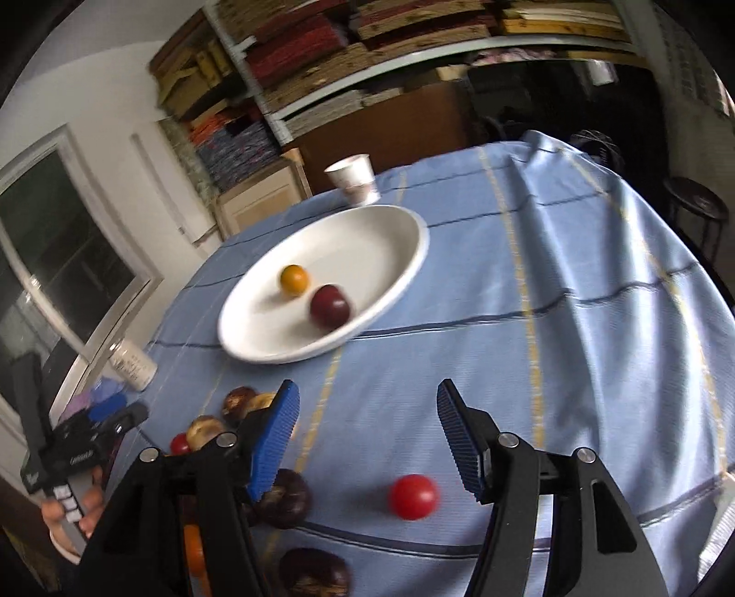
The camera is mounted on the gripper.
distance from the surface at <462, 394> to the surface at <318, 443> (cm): 10.9
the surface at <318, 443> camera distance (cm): 19.0
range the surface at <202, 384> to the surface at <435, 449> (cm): 28.7
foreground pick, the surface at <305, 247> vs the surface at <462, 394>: surface at <462, 394>
